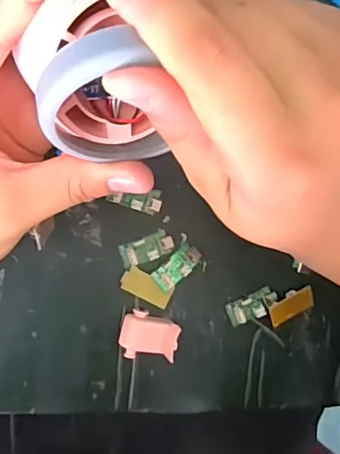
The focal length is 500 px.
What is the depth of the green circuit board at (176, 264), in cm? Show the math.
Edge pixels: (158, 285), (197, 249)
Actual span ~ 3.2 cm
Apparent span = sqrt((197 - 158)**2 + (285 - 249)**2) = 53 px
Depth = focal length * actual span / apparent span = 500 * 3.2 / 53 = 30.2 cm
